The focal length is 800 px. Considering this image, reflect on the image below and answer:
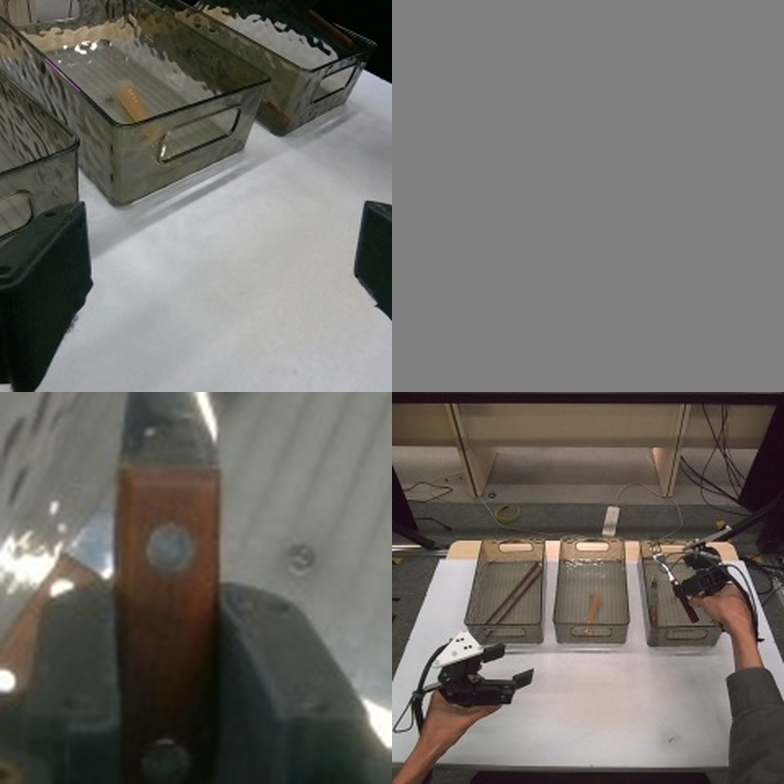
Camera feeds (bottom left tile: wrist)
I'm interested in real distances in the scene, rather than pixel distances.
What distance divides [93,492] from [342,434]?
0.237ft

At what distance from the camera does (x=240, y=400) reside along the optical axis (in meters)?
0.23

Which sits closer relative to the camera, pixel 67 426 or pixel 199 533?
pixel 199 533

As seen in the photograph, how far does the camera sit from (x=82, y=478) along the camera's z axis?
222mm

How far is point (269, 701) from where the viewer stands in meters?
0.07

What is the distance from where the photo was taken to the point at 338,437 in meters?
0.23

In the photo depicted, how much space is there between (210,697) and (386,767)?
0.02 m

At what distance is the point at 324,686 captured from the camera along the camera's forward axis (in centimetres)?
7.6

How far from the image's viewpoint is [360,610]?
21.8 centimetres

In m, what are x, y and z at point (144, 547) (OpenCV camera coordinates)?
(-0.006, -0.004, 0.085)

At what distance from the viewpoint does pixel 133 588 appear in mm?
85

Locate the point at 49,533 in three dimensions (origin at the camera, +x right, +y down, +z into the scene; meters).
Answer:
(-0.041, -0.015, 0.217)

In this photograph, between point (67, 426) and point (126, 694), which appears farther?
point (67, 426)

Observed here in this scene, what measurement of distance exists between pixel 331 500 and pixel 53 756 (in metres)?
0.17

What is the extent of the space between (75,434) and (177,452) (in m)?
0.14

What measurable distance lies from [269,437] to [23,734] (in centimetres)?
16.8

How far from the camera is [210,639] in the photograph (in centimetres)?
8.7

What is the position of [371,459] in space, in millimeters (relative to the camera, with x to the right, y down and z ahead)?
(48, -36, 230)

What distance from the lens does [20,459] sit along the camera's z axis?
0.646ft

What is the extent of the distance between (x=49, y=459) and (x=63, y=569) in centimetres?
3.2
